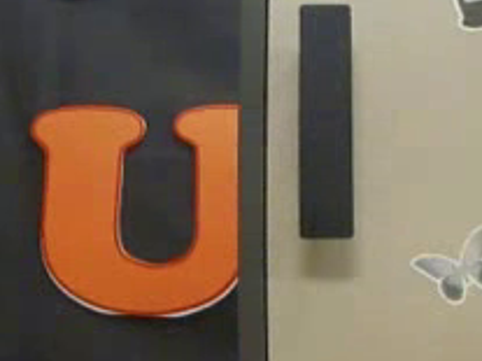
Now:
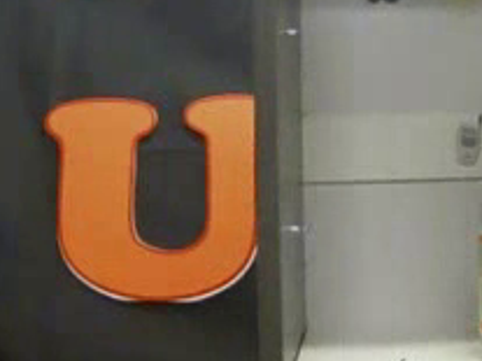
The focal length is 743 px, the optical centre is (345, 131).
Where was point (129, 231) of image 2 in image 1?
[114, 243]
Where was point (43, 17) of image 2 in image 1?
[31, 21]
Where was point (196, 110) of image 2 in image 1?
[186, 120]
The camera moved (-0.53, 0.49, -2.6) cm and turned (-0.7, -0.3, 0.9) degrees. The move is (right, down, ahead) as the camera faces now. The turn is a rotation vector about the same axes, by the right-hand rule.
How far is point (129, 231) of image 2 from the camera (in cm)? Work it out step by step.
Same point in image 1: (114, 243)
Lens distortion: too large to triangulate
Depth by eye ≈ 91.3 cm
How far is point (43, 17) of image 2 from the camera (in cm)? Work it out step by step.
Same point in image 1: (31, 21)
Lens distortion: too large to triangulate
Depth by eye ≈ 99.6 cm
